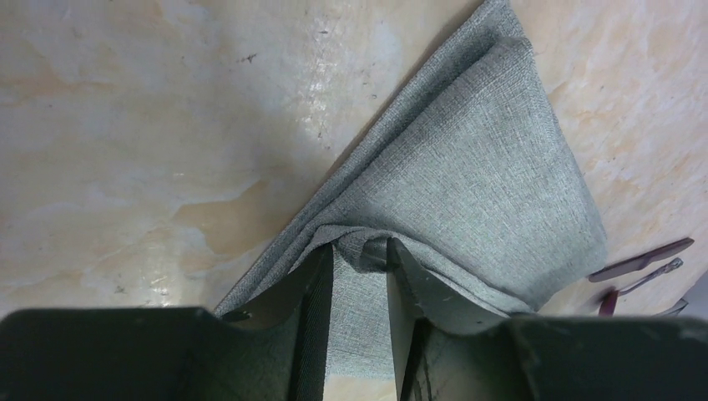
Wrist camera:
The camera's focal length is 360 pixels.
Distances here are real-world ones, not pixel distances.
straight-line distance pixel (120, 162) to pixel (245, 144): 35mm
closest between pixel (454, 95) and pixel (120, 162): Pixel (120, 162)
pixel (262, 261) camera range: 143mm
pixel (338, 230) depth (from camera): 145mm
camera range to pixel (245, 144): 115mm
camera depth of pixel (447, 26): 125mm
measured distance pixel (262, 261) to pixel (313, 155): 48mm
